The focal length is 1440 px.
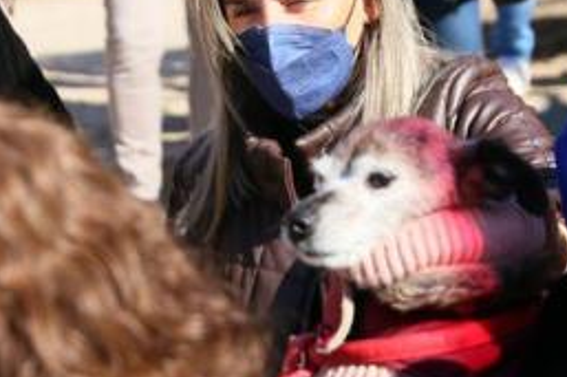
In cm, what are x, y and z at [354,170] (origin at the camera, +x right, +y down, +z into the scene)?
(10, -2, 199)

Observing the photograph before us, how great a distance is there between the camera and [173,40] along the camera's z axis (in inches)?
393

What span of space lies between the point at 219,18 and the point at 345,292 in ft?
3.06

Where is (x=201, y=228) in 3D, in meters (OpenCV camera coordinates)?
(-0.16, 0.08, 2.82)

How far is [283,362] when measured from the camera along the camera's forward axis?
223 cm

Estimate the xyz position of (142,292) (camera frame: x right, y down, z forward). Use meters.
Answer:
(-0.12, 0.09, 1.27)

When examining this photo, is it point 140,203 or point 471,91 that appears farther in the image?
point 471,91

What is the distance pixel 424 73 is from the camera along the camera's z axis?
2.76 metres

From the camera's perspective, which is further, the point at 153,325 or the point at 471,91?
the point at 471,91

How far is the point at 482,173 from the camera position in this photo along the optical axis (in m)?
1.95

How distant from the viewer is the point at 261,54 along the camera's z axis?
2.66 m

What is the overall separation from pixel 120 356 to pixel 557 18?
8361 mm

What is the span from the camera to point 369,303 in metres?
2.01

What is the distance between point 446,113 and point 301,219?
2.63ft

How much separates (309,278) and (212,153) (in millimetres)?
579

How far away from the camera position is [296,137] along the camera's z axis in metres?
2.78

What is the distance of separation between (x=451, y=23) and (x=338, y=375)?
315 cm

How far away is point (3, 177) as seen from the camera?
47.6 inches

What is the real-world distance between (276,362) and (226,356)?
0.95 meters

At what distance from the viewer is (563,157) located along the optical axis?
195 centimetres
